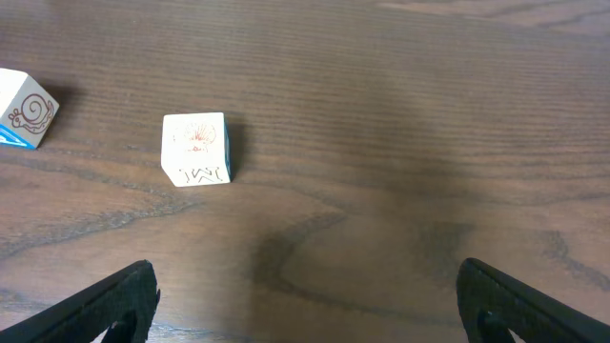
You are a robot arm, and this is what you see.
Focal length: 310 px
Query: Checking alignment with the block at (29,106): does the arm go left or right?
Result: left
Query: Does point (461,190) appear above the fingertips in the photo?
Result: yes
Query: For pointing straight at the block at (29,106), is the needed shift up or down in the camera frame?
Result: up
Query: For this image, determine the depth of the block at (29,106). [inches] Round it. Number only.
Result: 6
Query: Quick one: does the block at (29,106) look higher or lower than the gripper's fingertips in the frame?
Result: higher
